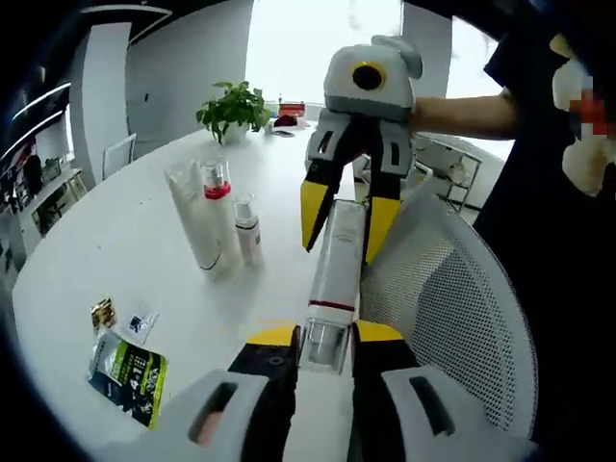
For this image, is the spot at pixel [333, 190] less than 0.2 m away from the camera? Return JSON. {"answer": true}
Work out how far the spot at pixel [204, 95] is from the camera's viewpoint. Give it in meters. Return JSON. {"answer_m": 1.958}
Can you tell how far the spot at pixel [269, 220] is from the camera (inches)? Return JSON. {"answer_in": 17.0}
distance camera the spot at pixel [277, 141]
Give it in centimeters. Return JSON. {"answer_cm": 100.7}
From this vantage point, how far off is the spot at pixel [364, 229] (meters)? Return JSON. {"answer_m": 0.142}
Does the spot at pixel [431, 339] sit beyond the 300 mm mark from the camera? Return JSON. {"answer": false}
